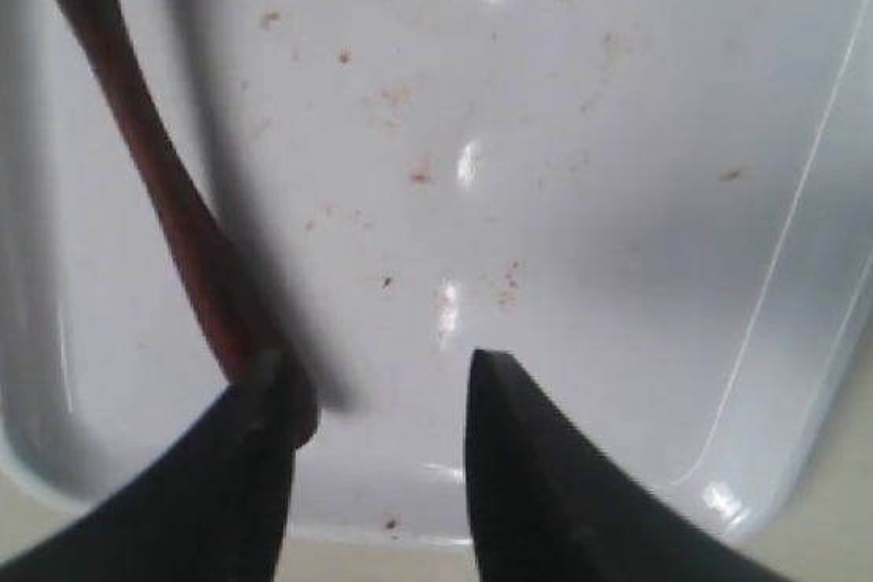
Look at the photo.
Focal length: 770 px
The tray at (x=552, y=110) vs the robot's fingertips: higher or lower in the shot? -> higher
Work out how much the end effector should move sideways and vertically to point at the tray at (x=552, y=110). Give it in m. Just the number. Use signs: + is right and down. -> [0.034, -0.035]
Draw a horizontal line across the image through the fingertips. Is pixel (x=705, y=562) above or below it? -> below
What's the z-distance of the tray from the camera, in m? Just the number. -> 0.154
